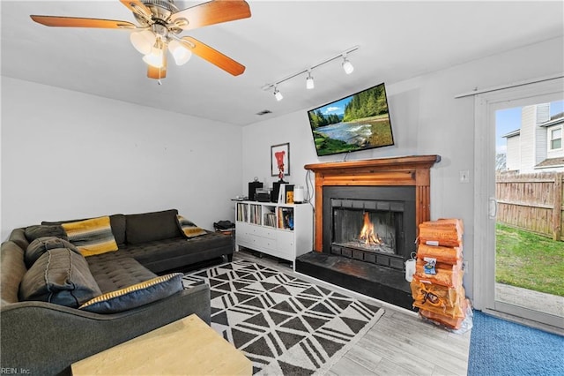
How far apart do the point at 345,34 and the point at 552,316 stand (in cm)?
293

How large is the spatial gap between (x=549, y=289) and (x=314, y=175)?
2.69 metres

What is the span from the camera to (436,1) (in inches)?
62.8

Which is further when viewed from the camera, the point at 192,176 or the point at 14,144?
the point at 192,176

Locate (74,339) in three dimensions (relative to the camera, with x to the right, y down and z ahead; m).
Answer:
(-0.88, 0.64, 1.03)

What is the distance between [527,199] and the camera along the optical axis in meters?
2.21

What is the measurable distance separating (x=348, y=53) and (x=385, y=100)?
66 cm

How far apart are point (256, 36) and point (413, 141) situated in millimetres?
2016

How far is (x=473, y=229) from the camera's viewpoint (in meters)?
2.38

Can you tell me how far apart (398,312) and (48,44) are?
394 cm

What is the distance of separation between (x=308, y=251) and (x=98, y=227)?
2.79m

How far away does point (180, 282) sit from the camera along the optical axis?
1416 mm

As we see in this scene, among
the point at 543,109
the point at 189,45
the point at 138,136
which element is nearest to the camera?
the point at 189,45

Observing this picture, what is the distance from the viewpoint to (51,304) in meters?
1.00

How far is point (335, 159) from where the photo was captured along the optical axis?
11.5ft

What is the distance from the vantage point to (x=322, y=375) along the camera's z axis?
156cm

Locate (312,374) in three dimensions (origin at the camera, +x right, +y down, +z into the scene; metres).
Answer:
(0.20, 1.21, 1.57)

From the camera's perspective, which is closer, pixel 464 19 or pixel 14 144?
pixel 464 19

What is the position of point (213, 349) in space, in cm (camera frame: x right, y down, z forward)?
(-30, 70, 105)

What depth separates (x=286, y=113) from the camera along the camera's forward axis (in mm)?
4105

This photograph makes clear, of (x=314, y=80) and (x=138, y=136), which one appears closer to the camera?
(x=314, y=80)

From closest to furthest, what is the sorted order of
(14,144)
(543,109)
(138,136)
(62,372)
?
(62,372)
(543,109)
(14,144)
(138,136)

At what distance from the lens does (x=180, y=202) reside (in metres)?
4.06
